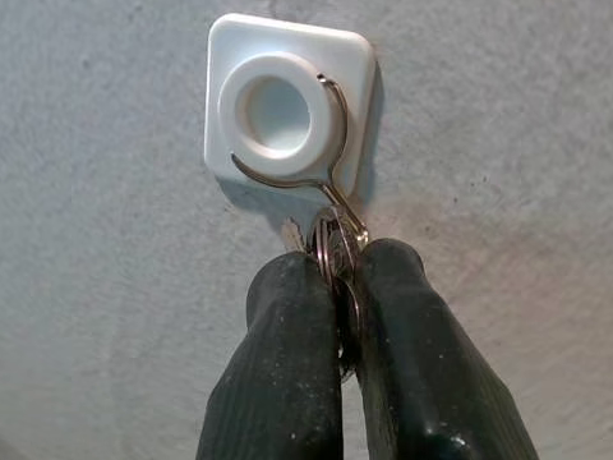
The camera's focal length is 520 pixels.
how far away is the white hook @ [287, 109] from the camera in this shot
Approximately 0.124 metres.
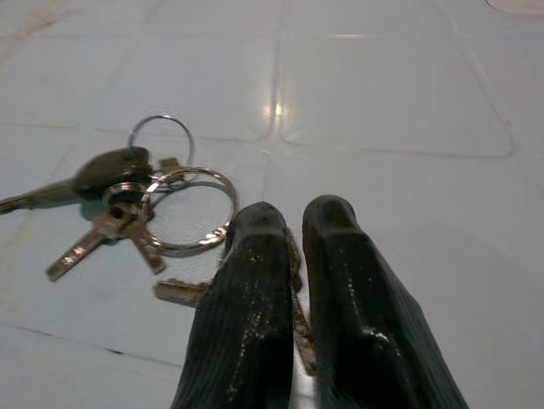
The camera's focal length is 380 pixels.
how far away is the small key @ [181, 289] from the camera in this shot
Approximately 0.126 metres.
